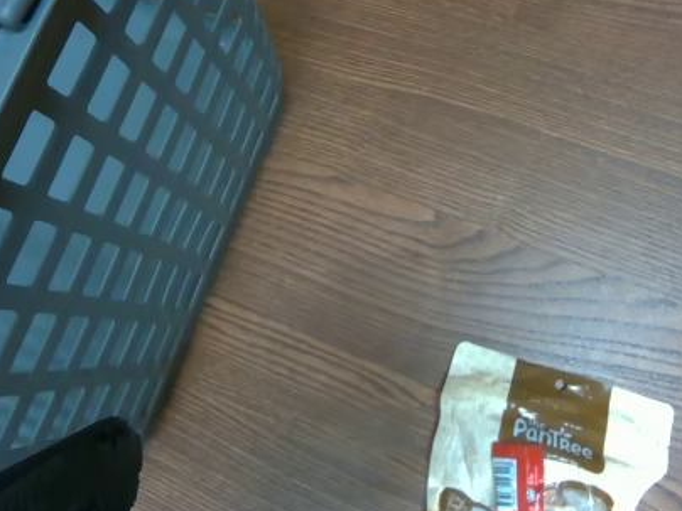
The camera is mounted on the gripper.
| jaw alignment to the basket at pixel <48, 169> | Left by 13.4 cm, up by 1.4 cm |
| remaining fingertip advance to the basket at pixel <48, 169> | 11.9 cm |
